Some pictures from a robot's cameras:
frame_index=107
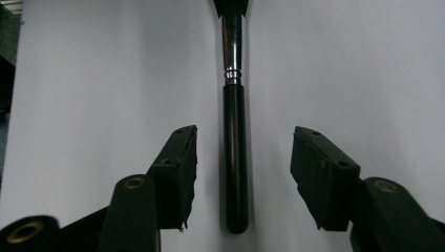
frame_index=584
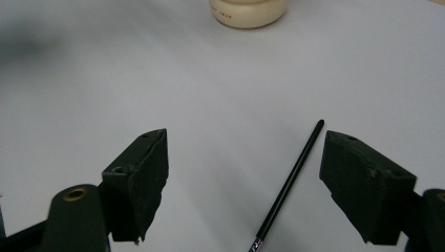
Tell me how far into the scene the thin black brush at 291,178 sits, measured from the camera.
Around 17.5 centimeters.
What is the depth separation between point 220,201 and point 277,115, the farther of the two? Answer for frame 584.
It's 3.8 centimeters farther away.
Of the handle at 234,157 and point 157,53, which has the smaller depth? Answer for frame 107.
The handle at 234,157, I think.
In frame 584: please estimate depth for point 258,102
Depth: 22.2 centimeters.
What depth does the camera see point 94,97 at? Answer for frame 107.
Its depth is about 14.0 centimeters.
